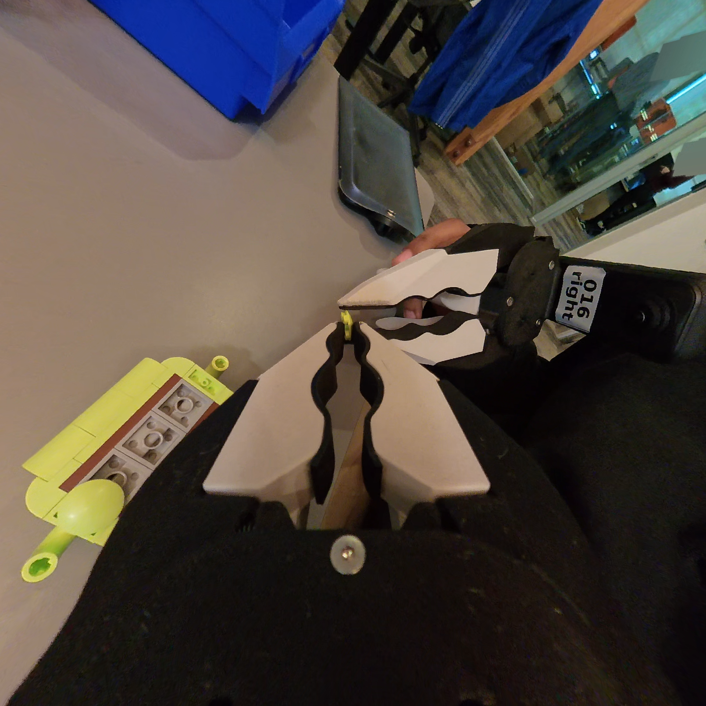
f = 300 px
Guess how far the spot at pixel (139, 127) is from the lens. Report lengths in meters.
0.184 m
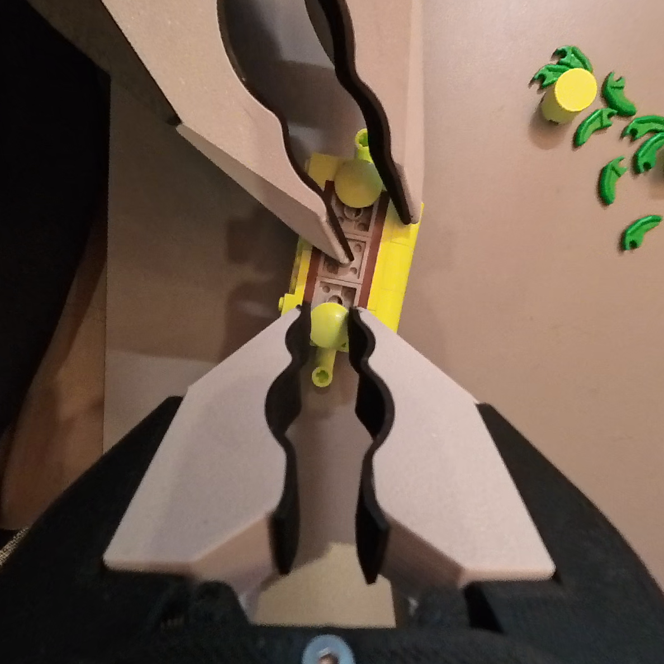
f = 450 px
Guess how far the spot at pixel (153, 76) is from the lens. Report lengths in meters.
0.112 m
